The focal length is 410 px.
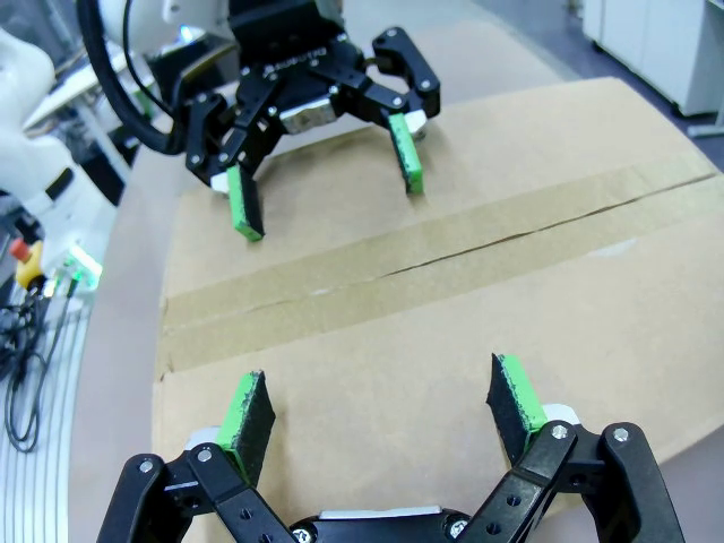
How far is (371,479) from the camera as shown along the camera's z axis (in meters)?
0.141

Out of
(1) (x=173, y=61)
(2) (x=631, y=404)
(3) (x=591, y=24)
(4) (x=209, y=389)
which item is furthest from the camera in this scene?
(3) (x=591, y=24)

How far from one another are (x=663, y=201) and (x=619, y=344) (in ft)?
0.323

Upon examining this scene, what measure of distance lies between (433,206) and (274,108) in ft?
0.361

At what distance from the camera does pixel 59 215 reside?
1.670 ft

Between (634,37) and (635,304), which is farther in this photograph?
(634,37)

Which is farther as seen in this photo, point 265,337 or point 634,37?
point 634,37

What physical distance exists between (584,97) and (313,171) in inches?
7.95

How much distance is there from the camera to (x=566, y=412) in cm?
10.1

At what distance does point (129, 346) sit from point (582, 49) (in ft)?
8.069

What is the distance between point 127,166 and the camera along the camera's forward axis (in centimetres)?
164.5

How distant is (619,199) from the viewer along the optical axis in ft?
0.627

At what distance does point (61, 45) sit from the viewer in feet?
11.091

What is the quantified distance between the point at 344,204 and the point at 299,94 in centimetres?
7.2

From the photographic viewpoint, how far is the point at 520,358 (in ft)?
0.516

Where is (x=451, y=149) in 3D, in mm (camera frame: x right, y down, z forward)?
(54, -79, 240)

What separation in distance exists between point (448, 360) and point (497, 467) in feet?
0.157

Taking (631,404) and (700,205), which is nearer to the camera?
(631,404)

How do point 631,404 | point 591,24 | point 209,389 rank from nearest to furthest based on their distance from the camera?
point 631,404, point 209,389, point 591,24

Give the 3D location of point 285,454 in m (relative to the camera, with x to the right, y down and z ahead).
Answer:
(-0.031, 0.070, 0.153)

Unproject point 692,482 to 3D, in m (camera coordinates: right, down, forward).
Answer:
(0.208, 0.129, 0.175)

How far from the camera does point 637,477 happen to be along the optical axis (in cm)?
6.9

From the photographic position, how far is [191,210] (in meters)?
0.257
